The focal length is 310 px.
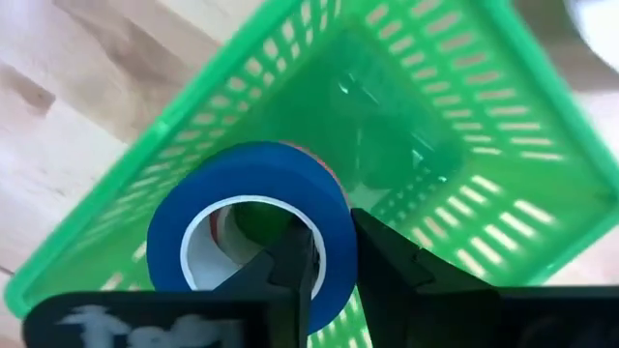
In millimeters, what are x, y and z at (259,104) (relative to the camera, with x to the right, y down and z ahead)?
(-21, -29, 134)

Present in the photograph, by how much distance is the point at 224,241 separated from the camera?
0.12 m

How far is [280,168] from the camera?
0.08m

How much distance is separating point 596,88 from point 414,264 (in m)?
0.15

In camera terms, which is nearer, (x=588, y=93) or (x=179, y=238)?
(x=179, y=238)

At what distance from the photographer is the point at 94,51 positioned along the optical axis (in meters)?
0.13

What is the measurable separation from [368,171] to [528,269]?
70 mm

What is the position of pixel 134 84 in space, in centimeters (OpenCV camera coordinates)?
(-7.4, -3.8, 13.4)

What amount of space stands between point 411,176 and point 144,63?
12.7 centimetres

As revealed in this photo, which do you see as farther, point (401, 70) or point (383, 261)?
point (401, 70)

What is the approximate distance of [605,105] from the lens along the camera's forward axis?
0.15m

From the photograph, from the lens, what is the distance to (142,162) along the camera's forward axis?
8.3 cm

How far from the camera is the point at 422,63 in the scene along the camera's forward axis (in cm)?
12.3

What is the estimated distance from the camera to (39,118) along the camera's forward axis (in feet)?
0.44

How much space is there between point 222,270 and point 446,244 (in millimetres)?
97

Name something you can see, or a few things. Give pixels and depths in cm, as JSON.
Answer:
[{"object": "blue tape roll", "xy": [253, 237], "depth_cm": 13.4}]

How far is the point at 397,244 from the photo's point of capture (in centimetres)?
7.7
